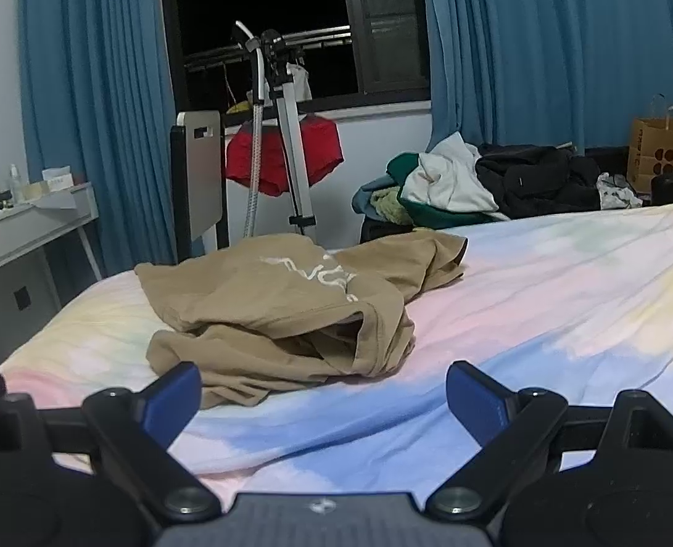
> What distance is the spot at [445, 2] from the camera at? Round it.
1.5 meters
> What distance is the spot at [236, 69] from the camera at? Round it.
2.2 meters
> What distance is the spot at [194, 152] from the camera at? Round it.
1.1 meters
